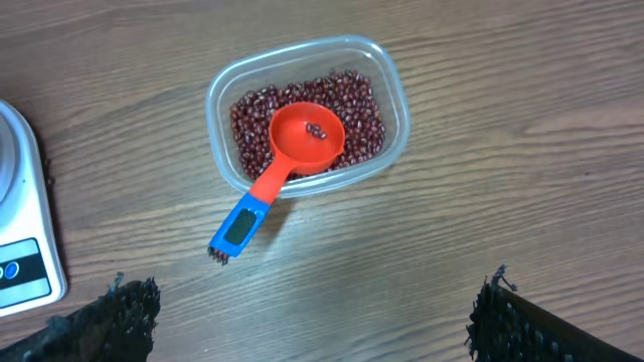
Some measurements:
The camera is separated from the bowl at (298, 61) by 11 inches.
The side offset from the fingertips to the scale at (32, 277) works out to 10 inches to the left.
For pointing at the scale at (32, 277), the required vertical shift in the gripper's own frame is down.
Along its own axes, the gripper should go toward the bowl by 1 inch to the left and 2 inches up.
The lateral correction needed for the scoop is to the left.
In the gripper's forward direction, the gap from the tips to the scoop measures 8 inches.
